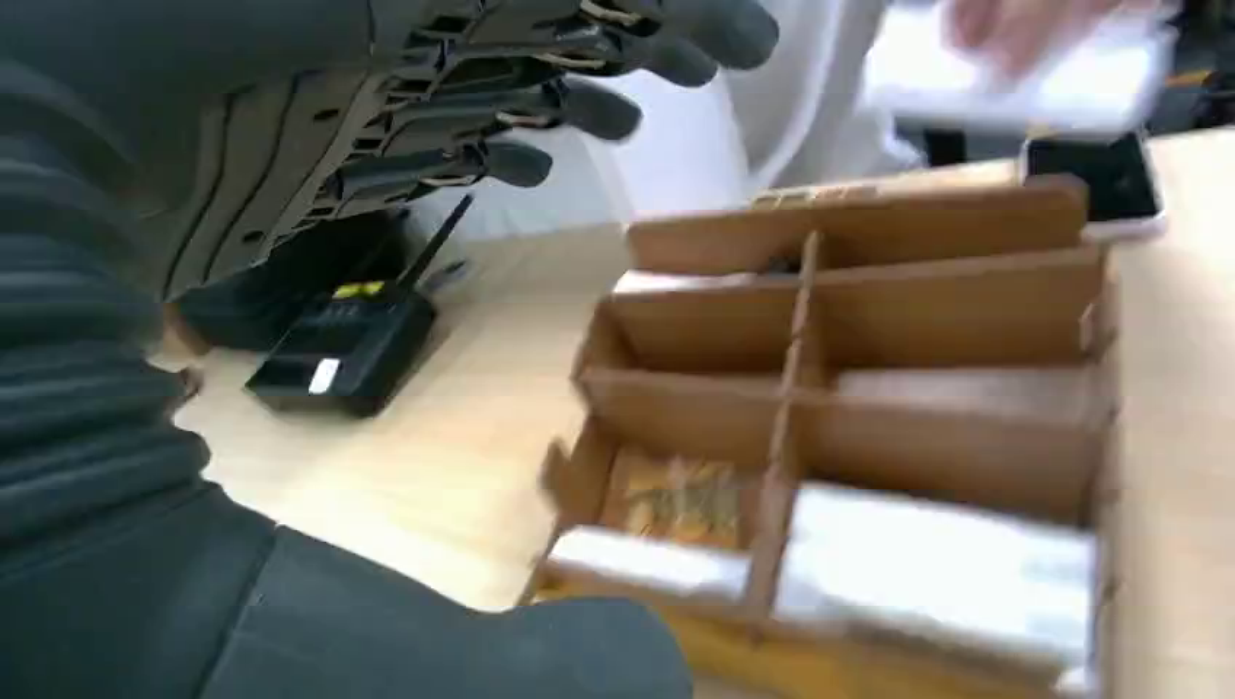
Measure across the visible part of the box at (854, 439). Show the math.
True span ≈ 20.4 cm
Edge pixels: (578, 439), (1110, 439)
Apparent span = 1110 - 578 = 532 px
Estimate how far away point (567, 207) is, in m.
0.717
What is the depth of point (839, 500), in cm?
24.1
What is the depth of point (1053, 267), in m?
0.221
